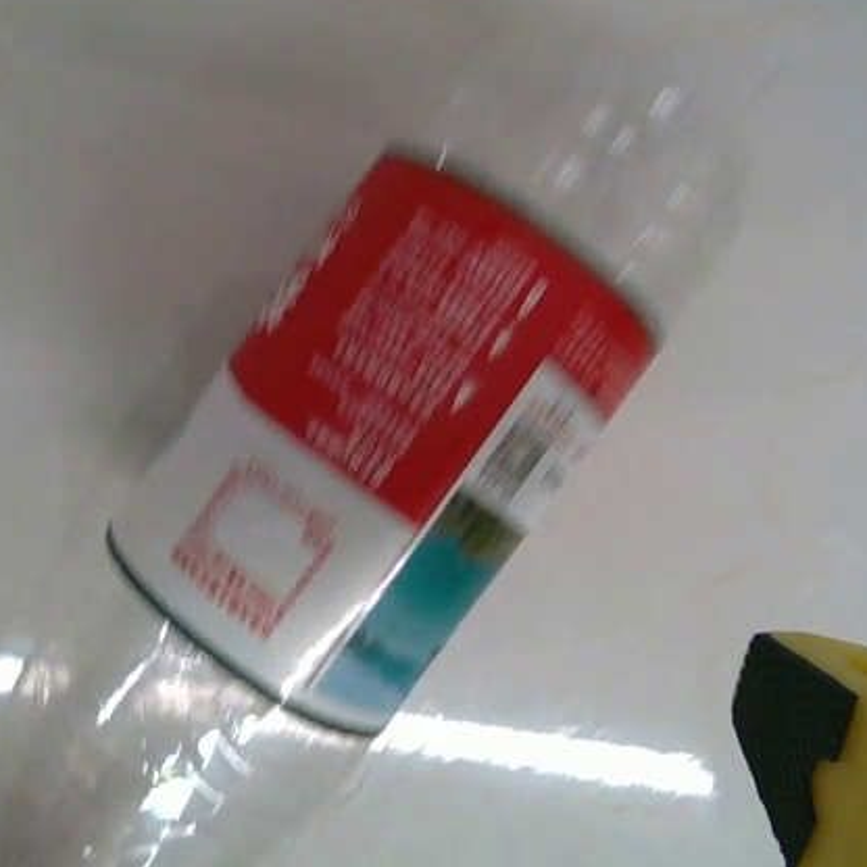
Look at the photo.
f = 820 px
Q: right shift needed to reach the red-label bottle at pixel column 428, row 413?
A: Yes.
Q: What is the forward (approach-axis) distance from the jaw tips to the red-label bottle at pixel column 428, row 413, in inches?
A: 1.8 inches.
